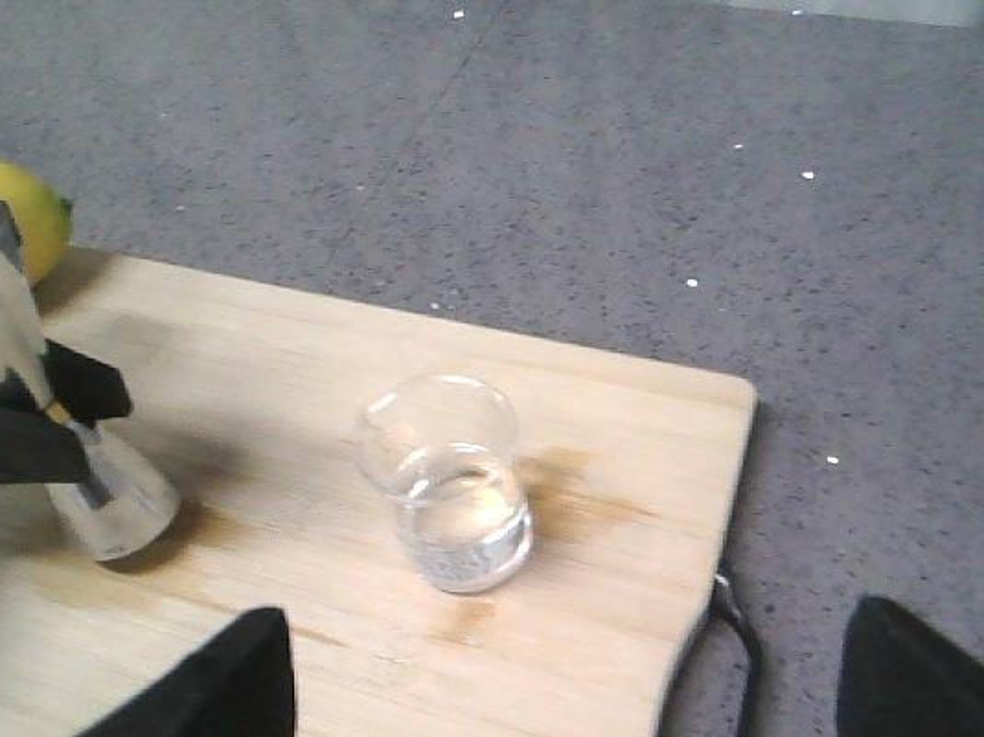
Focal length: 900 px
[INFO] end effector to the lemon at [41, 212] axial: 29 cm
[INFO] jaw alignment to the lemon at [41, 212]: Left 22 cm, then up 2 cm
